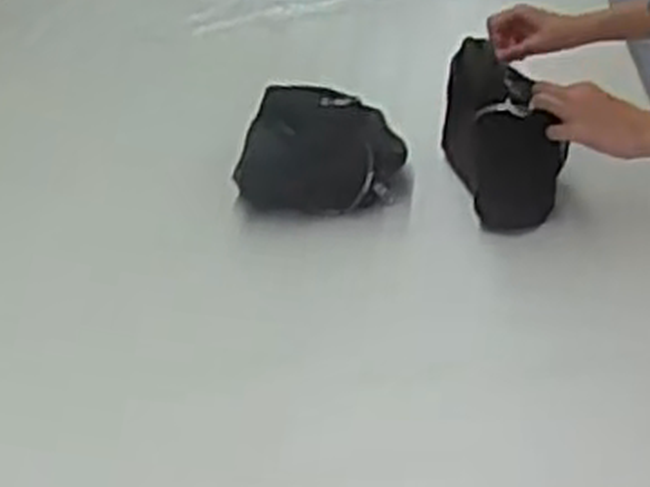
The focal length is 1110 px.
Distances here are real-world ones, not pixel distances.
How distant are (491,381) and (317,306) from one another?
201 millimetres

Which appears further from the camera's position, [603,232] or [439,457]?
[603,232]

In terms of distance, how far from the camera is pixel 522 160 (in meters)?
1.20

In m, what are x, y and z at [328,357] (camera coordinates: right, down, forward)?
(0.004, 0.103, 1.010)

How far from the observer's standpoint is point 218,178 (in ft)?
4.58

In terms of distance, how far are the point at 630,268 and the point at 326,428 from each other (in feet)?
1.41

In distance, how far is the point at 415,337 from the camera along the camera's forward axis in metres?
1.04

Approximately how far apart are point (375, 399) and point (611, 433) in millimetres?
204

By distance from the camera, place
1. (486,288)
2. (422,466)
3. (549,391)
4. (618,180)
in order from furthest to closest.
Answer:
1. (618,180)
2. (486,288)
3. (549,391)
4. (422,466)

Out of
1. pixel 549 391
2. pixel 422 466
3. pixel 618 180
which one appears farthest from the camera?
pixel 618 180

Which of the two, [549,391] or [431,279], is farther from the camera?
[431,279]

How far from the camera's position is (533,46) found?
1.43 meters

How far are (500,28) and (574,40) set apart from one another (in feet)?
0.33

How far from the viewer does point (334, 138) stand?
1.34 m

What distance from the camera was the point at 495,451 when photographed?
898 mm

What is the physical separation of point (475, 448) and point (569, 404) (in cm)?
11.4

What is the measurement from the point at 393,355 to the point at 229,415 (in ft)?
0.56

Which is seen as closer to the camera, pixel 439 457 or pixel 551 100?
pixel 439 457

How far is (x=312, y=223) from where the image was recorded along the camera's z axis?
130.3 centimetres

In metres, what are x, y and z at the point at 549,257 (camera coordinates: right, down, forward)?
(0.243, 0.016, 1.187)

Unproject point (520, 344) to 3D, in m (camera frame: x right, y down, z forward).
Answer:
(0.186, 0.097, 1.044)

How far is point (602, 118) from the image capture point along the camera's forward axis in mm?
1148

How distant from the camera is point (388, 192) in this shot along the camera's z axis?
132.4cm
